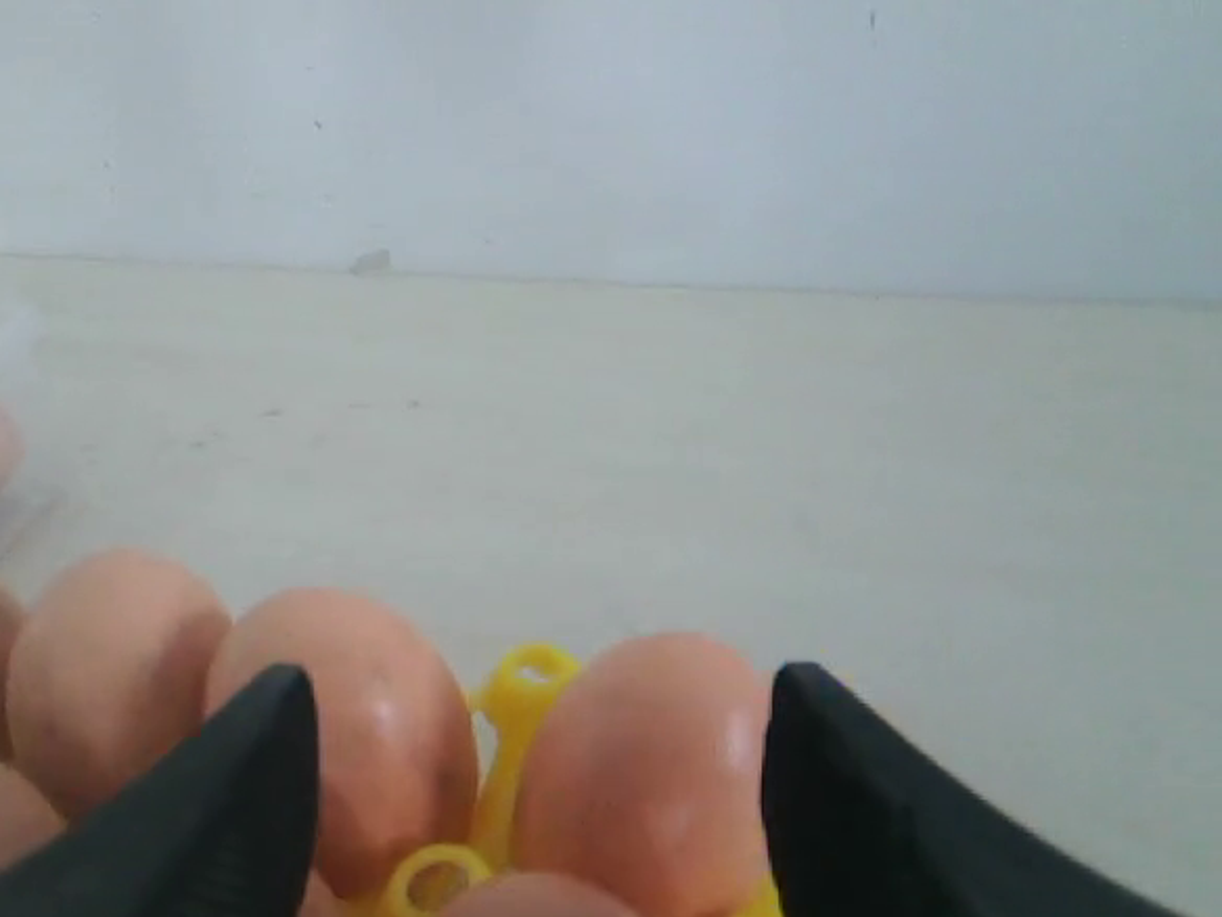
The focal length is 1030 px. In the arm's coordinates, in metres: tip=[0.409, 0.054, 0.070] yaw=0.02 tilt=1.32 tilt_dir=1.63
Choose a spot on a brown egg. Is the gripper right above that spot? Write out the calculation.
Brown egg: at (396, 731)
Going straight down, the gripper lands at: (565, 863)
Gap right in the picture ≈ -0.027 m
Gap up in the picture ≈ 0.031 m
Picture right, in the arm's axes = (cos(yaw), sin(yaw)) = (cos(0.02), sin(0.02)) = (1.000, 0.020)
Picture up, in the arm's axes = (-sin(yaw), cos(yaw)) = (-0.020, 1.000)
Move = gap right · picture right + gap up · picture up = -0.027 · (1.000, 0.020) + 0.031 · (-0.020, 1.000) = (-0.028, 0.030) m
New position = tip + move = (0.409, 0.054) + (-0.028, 0.030) = (0.381, 0.084) m
Distance to move = √((-0.028)² + 0.030²) = 0.041 m
Lined up (within 0.02 m)? 0.041 ≥ 0.02, so no
